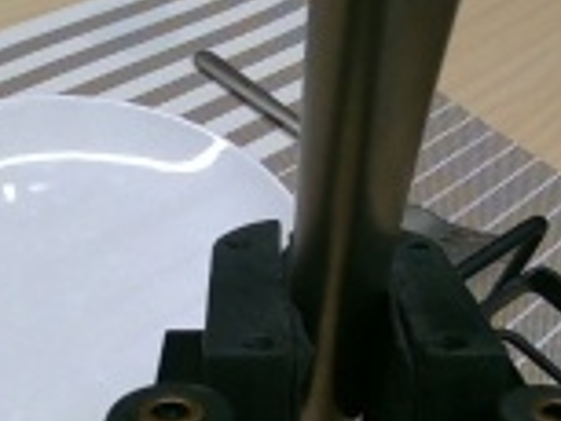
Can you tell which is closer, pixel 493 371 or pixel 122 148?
pixel 493 371

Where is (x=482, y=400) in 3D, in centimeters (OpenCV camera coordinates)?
(2.0, 1.9, 7.8)

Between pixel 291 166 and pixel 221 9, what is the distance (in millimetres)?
125

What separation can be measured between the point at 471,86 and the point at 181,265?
7.65 inches

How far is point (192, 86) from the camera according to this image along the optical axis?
38.6 centimetres

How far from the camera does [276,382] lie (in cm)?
7.7

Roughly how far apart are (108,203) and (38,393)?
8.9 centimetres

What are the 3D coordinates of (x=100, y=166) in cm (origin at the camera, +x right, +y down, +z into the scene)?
(-7.5, -1.8, 33.2)

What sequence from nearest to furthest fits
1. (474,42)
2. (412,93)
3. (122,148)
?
(412,93) < (122,148) < (474,42)

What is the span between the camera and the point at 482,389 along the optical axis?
0.256 feet

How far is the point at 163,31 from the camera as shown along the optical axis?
1.360 feet

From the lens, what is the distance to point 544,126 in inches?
15.58

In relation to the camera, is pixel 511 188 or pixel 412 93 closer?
pixel 412 93

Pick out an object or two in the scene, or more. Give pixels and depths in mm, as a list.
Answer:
- metal utensil handle (379, 89): 68 mm

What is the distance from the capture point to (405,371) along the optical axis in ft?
0.263

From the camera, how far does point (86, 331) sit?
276 mm

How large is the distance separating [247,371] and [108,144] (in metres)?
0.271

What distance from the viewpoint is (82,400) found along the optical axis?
25.7 cm
